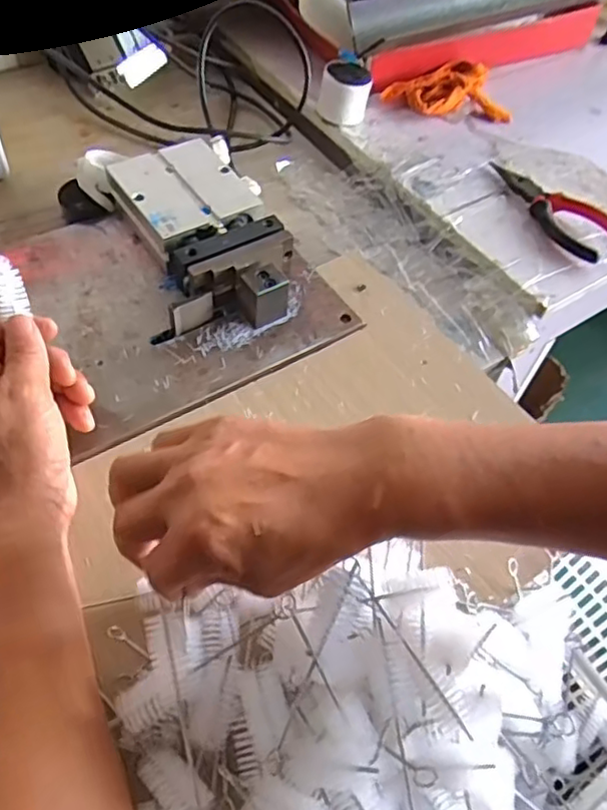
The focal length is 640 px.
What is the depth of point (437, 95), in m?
0.708
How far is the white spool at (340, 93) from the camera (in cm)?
67.4
